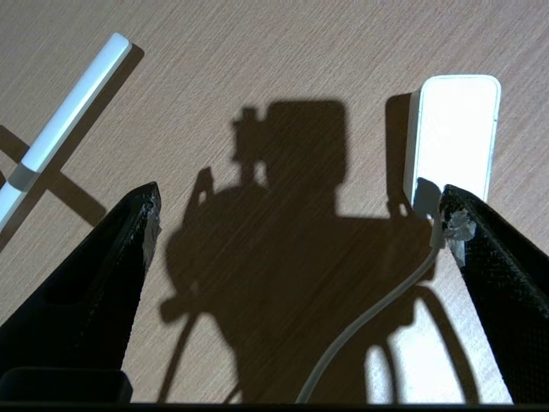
Input: what is the distance from camera to point (x=472, y=330) minus the distance to the adapter @ (x=454, y=134)
Use cm. Just the number.
Output: 3
Input: How far away from the viewer does point (x=121, y=168) sit, in cm? Just the number.
Output: 23
Input: For this image, determine the depth of point (x=316, y=85). Use cm. Just the number.
Output: 21
